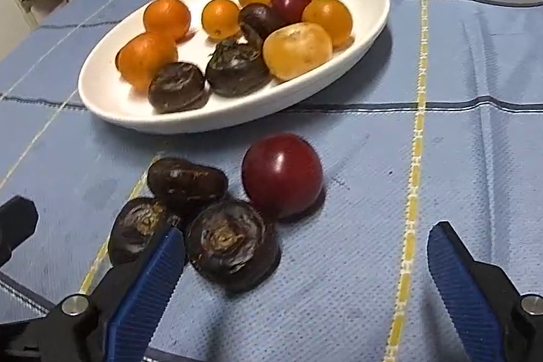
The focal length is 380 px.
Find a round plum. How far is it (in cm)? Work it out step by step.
Pixel: (283, 176)
Opposite edges: (264, 138), (303, 216)
Size in pixels = sqrt((303 - 264)**2 + (216 - 138)**2) = 87 px
Actual size ~ 4.0 cm
Distance = focal length * actual size / size in pixels = 380 * 4.0 / 87 = 17.5 cm
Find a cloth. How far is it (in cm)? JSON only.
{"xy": [522, 176], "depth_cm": 17.4}
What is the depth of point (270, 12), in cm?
26.4
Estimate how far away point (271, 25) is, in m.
0.262
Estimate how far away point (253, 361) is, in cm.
13.3
